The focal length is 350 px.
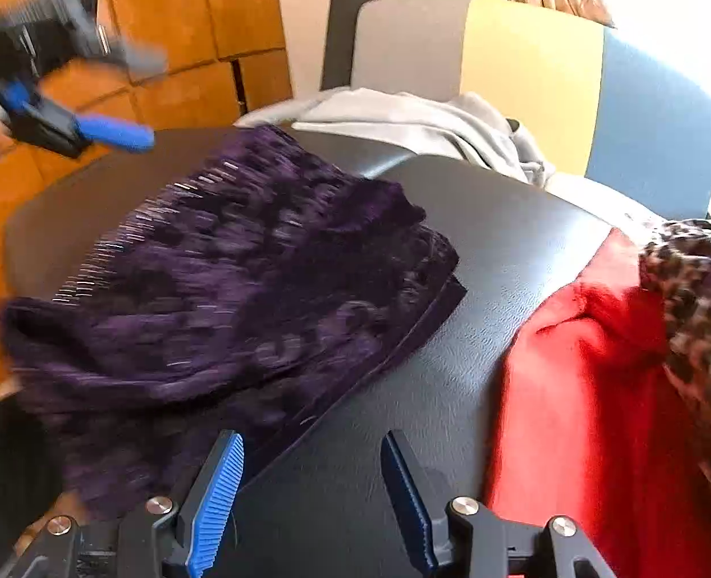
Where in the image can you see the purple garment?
[227, 287]

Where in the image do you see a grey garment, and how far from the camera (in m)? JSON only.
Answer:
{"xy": [410, 122], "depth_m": 0.728}

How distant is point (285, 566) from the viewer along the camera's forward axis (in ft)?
0.37

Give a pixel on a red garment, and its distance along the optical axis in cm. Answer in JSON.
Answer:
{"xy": [599, 379], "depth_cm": 17.8}

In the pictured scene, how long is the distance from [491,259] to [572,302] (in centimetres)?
7.8

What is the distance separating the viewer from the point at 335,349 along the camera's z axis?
189mm

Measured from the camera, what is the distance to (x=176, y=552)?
0.05 meters

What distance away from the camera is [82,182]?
57.0cm

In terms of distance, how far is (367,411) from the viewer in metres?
0.17

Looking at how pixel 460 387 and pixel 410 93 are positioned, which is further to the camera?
pixel 410 93

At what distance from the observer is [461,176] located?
1.323 ft

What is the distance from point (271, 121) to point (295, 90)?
735 mm

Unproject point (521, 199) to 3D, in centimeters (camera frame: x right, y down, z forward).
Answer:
(19.2, -10.8, 36.6)

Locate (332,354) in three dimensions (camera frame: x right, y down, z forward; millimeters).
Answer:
(-12, 35, 187)

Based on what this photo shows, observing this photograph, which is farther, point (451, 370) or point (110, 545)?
point (451, 370)

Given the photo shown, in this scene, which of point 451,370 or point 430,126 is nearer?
point 451,370

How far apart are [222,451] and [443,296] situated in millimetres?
176

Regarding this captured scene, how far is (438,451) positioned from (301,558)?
82 millimetres

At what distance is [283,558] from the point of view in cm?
11.5

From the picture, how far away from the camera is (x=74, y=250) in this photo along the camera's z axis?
1.095ft
